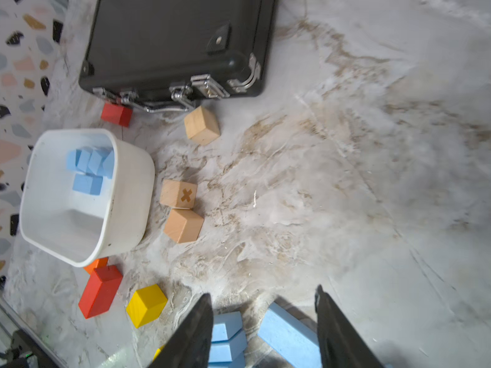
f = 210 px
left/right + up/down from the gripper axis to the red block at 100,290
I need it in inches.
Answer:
Move 9.2 inches to the left and 6.6 inches down.
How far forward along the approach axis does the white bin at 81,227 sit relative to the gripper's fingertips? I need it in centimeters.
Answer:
Approximately 22.8 centimeters.
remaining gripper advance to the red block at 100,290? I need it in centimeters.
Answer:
13.7 centimeters in the pointing direction.
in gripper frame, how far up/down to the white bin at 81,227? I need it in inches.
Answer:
The TCP, moving up or down in the tool frame to center on the white bin at 81,227, needs to go 5.3 inches down.
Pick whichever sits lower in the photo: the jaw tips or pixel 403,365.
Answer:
In the photo, pixel 403,365 appears lower than the jaw tips.
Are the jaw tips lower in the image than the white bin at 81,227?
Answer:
Yes.
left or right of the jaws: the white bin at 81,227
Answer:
Hmm, left.
